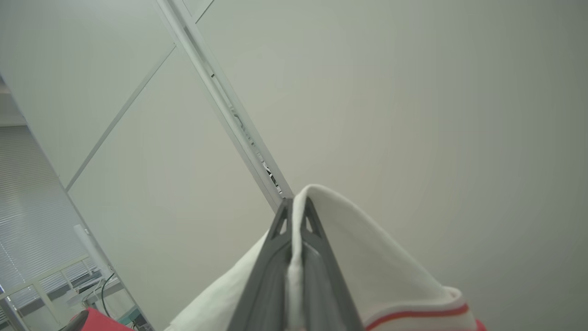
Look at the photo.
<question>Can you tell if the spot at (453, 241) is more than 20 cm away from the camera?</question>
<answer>yes</answer>
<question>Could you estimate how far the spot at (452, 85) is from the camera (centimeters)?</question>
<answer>39.1 cm</answer>
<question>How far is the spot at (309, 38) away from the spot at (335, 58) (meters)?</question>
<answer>0.068 m</answer>
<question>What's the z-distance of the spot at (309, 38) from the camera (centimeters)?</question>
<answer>46.3 cm</answer>
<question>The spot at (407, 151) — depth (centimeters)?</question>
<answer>44.8 cm</answer>
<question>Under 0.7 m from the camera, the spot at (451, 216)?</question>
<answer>yes</answer>
